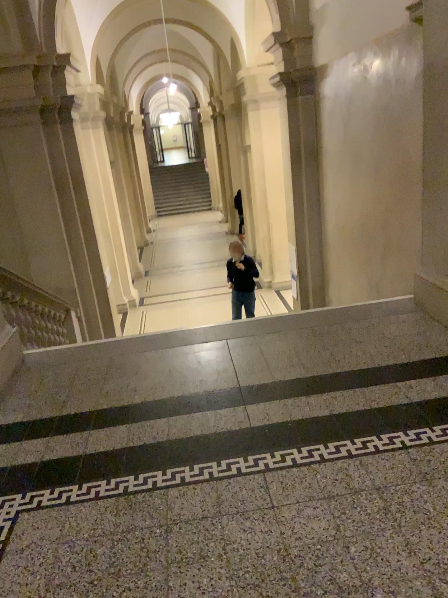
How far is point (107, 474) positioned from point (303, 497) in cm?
86

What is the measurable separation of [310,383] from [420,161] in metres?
1.88

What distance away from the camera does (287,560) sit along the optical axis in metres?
1.62

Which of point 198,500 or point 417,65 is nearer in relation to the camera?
point 198,500

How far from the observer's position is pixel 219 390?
2.78 m

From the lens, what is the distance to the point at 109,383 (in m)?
3.02

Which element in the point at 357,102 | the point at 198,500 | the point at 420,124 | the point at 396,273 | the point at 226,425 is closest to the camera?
the point at 198,500

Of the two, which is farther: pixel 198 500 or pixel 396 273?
pixel 396 273

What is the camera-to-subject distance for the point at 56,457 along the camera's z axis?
91.0 inches

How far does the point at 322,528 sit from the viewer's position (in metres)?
1.74

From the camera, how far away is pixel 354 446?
214 centimetres

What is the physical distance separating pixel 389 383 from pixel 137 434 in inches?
52.6

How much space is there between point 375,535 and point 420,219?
8.93ft

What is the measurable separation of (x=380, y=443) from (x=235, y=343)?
1382 millimetres

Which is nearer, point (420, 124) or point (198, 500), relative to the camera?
point (198, 500)

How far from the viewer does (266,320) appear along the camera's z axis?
3.63 m

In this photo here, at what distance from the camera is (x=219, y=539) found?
174 centimetres

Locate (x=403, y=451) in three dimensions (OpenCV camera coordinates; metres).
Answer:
(0.76, 0.66, 2.08)

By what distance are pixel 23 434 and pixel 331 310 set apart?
2242 millimetres

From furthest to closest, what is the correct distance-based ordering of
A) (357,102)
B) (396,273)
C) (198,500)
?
1. (357,102)
2. (396,273)
3. (198,500)

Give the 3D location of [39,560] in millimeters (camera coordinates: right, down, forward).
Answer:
(-644, 941, 1742)

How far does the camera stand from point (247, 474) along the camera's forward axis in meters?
2.07

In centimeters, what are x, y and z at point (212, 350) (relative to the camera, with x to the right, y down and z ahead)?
(-7, 38, 328)
